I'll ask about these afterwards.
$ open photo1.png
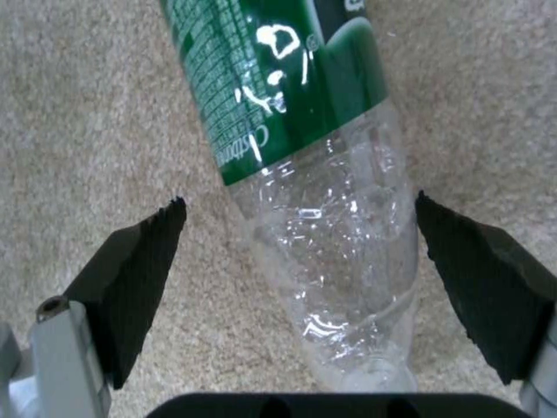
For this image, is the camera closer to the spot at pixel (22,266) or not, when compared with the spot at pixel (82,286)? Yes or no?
no

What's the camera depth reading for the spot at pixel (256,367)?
about 5.7 inches

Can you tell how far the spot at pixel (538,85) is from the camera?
about 4.3 inches

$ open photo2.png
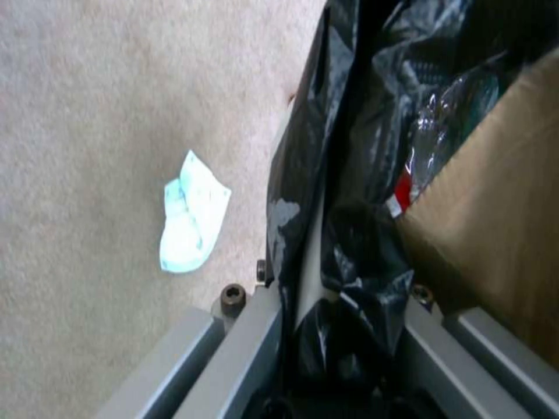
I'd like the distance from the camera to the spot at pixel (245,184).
about 19.7 inches

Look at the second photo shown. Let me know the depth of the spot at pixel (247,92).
about 19.8 inches

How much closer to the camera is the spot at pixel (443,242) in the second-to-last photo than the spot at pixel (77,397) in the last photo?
8.2 inches

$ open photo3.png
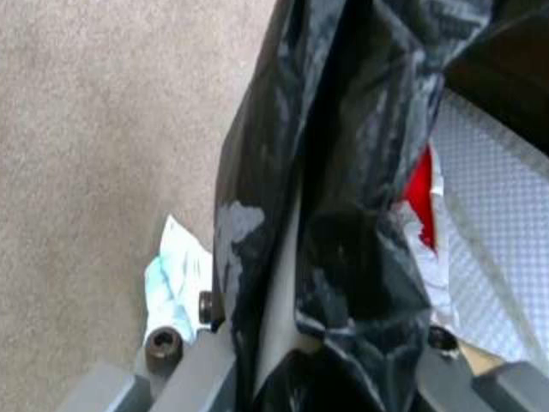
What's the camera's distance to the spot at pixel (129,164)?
about 16.2 inches

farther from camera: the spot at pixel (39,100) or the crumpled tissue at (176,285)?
the crumpled tissue at (176,285)

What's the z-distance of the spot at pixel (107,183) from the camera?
about 15.3 inches

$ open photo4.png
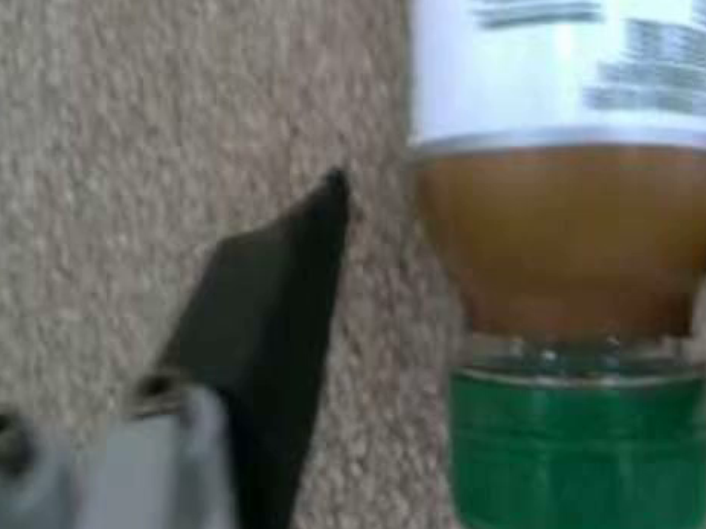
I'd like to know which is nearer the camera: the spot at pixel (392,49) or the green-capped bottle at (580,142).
the green-capped bottle at (580,142)

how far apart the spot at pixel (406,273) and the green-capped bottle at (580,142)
about 2.2 inches

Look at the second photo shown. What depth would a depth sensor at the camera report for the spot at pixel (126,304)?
about 13.8 inches

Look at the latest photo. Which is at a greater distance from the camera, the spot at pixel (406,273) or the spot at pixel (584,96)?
the spot at pixel (406,273)

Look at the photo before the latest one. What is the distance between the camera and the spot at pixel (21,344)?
about 12.3 inches

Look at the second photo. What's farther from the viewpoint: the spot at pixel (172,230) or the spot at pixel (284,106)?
the spot at pixel (284,106)

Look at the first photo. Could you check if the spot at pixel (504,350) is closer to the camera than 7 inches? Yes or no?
yes

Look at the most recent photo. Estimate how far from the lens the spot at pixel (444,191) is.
about 4.1 inches

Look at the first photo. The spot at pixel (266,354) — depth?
about 5.6 inches

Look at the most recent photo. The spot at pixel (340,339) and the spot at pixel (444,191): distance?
about 1.9 inches

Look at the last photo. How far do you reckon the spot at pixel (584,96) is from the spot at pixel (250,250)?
about 1.9 inches

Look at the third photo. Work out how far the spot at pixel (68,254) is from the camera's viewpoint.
about 13.8 inches

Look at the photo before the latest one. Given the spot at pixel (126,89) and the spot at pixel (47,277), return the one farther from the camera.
the spot at pixel (126,89)

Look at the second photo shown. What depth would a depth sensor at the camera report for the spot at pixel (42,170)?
about 11.4 inches

